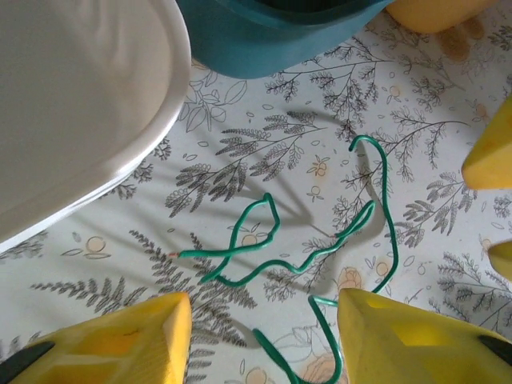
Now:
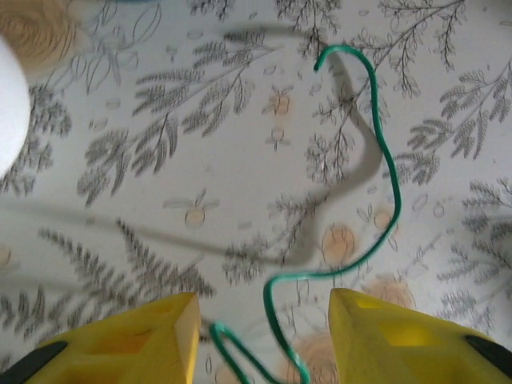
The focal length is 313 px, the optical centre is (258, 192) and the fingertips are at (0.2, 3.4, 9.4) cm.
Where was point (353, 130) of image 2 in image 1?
[367, 197]
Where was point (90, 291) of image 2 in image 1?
[160, 287]
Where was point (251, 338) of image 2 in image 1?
[279, 347]
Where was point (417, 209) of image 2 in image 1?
[406, 265]
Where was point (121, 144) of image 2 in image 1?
[204, 174]
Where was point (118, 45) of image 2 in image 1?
[213, 102]
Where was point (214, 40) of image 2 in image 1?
[280, 113]
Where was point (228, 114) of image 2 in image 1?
[283, 167]
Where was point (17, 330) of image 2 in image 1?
[97, 310]
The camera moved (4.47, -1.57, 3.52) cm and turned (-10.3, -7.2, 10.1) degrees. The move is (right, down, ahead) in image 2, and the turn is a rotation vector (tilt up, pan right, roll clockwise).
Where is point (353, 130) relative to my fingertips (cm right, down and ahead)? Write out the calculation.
Same point in image 1: (367, 197)
Lens distortion: small
With the camera's turn undone = (367, 197) rotated by (10.3, 7.2, -10.1) degrees = (410, 115)
Disparity in x = 410 - 353 = 57 px
Pixels from centre = 410 - 258 = 152 px
Depth = (focal length * move right - pixels from centre * move ahead) / disparity = (313 * 4.47 - 152 * 3.52) / 57 = (1399.11 - 535.04) / 57 = 864.07 / 57 = 15.2 cm
Right of the camera = (x - centre x) * depth / focal length = (353 - 258) * 15.2 / 313 = 4.6 cm
Down from the camera = (y - centre y) * depth / focal length = (130 - 192) * 15.2 / 313 = -3.0 cm
From the fingertips = (right, down, depth) - fingertips = (4.6, -3.0, 15.2) - (0.2, 3.4, 9.4) = (4.4, -6.4, 5.8) cm
Between the fingers? no
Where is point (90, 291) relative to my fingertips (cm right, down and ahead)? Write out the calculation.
Same point in image 1: (160, 287)
Lens distortion: small
With the camera's turn undone = (160, 287) rotated by (10.3, 7.2, -10.1) degrees = (217, 238)
Disparity in x = 217 - 90 = 127 px
Pixels from centre = 217 - 258 = -41 px
Depth = (focal length * move right - pixels from centre * move ahead) / disparity = (313 * 4.47 - (-41) * 3.52) / 127 = (1399.11 - (-144.32)) / 127 = 1543.43 / 127 = 12.2 cm
Right of the camera = (x - centre x) * depth / focal length = (90 - 258) * 12.2 / 313 = -6.5 cm
Down from the camera = (y - centre y) * depth / focal length = (291 - 192) * 12.2 / 313 = 3.9 cm
From the fingertips = (right, down, depth) - fingertips = (-6.5, 3.9, 12.2) - (0.2, 3.4, 9.4) = (-6.7, 0.5, 2.8) cm
Between the fingers? no
